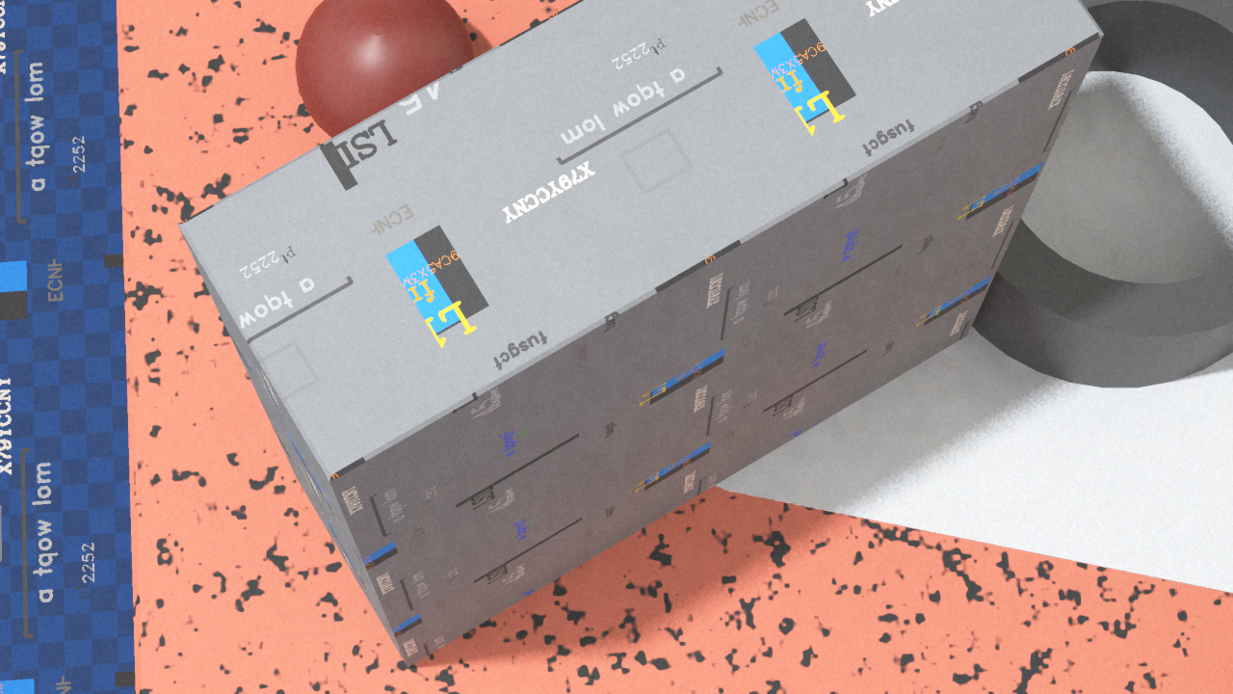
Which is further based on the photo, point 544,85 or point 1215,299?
point 1215,299

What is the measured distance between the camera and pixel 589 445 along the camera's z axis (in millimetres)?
587

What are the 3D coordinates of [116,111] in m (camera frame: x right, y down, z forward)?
(-0.321, -0.151, 1.743)

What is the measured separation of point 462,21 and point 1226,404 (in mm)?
225

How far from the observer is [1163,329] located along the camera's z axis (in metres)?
0.67

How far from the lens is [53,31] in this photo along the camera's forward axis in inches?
69.24

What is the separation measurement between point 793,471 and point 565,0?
0.15 m

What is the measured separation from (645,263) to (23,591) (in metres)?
1.22

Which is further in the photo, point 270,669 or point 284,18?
point 284,18

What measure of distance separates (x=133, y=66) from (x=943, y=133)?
0.30 m

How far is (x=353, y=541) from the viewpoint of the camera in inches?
21.84

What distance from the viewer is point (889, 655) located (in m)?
0.70

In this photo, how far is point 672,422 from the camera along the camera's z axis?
0.61 meters

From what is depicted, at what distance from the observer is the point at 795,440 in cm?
71.1

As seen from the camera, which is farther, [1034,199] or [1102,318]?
[1034,199]

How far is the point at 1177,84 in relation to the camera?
735 millimetres

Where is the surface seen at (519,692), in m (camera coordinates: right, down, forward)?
(-0.025, 0.088, 0.694)

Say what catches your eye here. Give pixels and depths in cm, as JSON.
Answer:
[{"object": "ball", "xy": [375, 56], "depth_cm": 69.2}]
